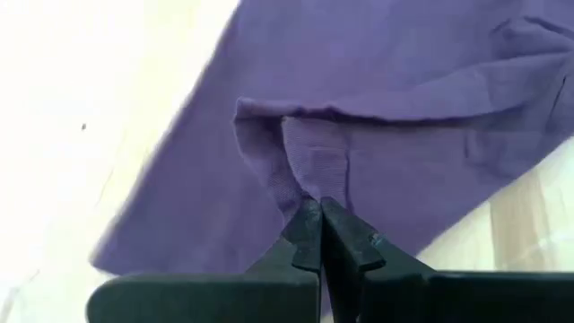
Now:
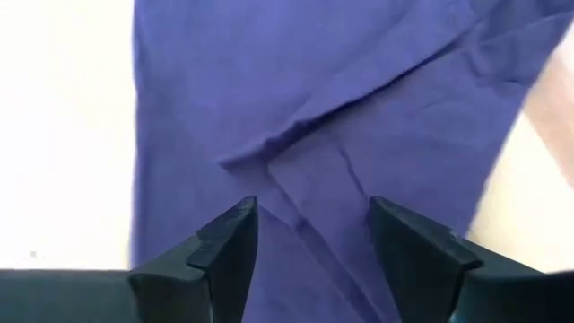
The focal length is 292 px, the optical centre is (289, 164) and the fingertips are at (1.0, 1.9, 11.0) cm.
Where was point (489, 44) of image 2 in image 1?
[486, 136]
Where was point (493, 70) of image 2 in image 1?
[482, 157]
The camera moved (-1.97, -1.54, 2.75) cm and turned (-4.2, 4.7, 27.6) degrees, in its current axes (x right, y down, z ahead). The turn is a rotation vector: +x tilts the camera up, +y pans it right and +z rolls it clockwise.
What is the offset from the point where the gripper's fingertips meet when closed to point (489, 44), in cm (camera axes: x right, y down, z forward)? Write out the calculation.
Match in image 1: (486, 136)
Lens distortion: small
Corrected for the turn = (486, 136) rotated by (4.2, -4.7, -27.6) degrees = (419, 36)
Disparity in x = 419 - 489 = -70 px
Pixels from centre = 419 - 289 = 130 px
Depth = (focal length · move right - pixels from centre · move ahead) / disparity = (292 · (-1.97) - 130 · 2.75) / (-70) = (-575.24 - 357.5) / (-70) = -932.74 / (-70) = 13.3 cm
Right of the camera = (x - centre x) · depth / focal length = (489 - 289) · 13.3 / 292 = 9.1 cm
Down from the camera = (y - centre y) · depth / focal length = (44 - 164) · 13.3 / 292 = -5.5 cm
Offset = (right, down, depth) - fingertips = (9.1, -5.5, 13.3) - (1.0, 1.9, 11.0) = (8.1, -7.4, 2.3) cm
Is that point where the fingertips would close? no
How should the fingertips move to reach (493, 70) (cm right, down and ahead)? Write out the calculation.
Match in image 1: (482, 157)
Lens distortion: small
Corrected for the turn = (482, 157) rotated by (4.2, -4.7, -27.6) degrees = (424, 57)
Disparity in x = 424 - 493 = -69 px
Pixels from centre = 424 - 289 = 135 px
Depth = (focal length · move right - pixels from centre · move ahead) / disparity = (292 · (-1.97) - 135 · 2.75) / (-69) = (-575.24 - 371.25) / (-69) = -946.49 / (-69) = 13.7 cm
Right of the camera ≈ 9.7 cm
Down from the camera ≈ -4.5 cm
Offset = (right, down, depth) - fingertips = (9.7, -4.5, 13.7) - (1.0, 1.9, 11.0) = (8.7, -6.4, 2.7) cm
Is that point where the fingertips would close? no
